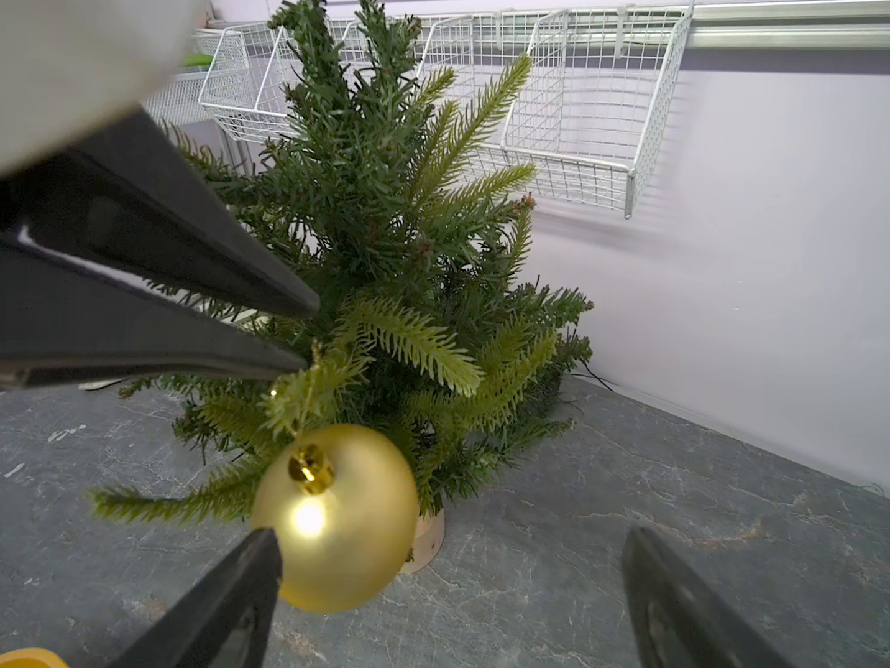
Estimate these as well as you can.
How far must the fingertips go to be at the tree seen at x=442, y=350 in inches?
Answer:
3.3 inches
